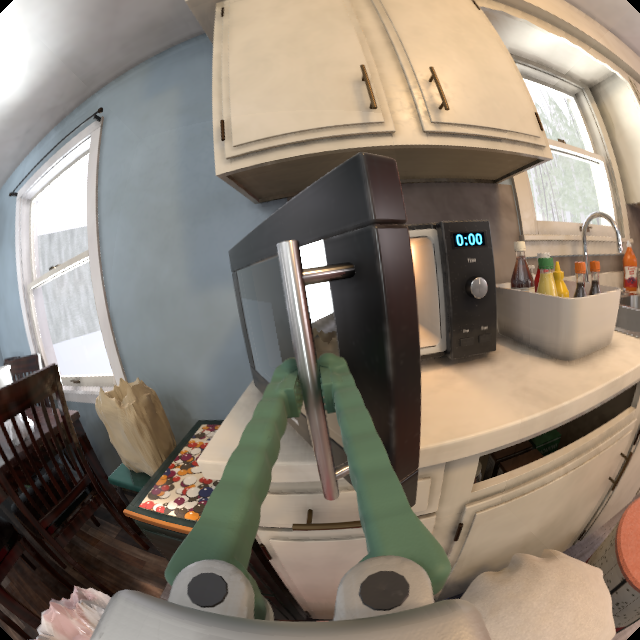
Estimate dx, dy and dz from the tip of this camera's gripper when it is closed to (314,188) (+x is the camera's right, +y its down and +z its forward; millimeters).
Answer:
(1, -127, 1)

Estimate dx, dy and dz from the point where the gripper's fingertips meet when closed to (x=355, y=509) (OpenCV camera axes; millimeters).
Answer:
(57, 241, 151)

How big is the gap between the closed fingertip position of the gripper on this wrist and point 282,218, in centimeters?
14.2

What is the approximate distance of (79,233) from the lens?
1931.5 centimetres

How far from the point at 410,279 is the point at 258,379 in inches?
14.92

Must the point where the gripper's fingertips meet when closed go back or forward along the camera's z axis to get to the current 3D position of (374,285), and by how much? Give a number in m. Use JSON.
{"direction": "back", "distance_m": 0.027}

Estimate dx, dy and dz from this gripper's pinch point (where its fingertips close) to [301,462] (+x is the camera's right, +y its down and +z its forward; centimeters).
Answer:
(-1.7, 13.9, 12.5)

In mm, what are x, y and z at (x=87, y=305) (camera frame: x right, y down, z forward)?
(-24613, -1535, 20754)

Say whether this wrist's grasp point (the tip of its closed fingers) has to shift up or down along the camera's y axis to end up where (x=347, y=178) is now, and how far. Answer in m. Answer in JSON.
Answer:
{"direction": "up", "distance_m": 0.117}

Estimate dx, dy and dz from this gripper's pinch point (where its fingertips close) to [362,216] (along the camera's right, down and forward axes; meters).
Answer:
(0.028, -0.092, -0.033)

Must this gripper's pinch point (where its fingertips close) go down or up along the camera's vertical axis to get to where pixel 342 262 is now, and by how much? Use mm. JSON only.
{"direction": "up", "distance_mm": 71}

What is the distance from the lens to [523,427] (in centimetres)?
27.0

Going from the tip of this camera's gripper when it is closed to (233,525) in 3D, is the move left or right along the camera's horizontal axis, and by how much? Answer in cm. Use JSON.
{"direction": "left", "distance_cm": 1.7}

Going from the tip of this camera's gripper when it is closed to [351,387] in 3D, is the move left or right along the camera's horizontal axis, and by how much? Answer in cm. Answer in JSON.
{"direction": "right", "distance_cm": 2.1}

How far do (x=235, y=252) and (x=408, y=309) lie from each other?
341 millimetres

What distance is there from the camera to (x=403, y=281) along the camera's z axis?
0.145 m

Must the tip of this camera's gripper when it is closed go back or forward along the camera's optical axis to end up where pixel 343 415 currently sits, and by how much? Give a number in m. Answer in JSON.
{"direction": "back", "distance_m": 0.067}

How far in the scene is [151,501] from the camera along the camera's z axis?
0.459 meters

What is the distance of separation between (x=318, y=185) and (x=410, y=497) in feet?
0.819

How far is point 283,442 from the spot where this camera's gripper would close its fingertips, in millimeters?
220
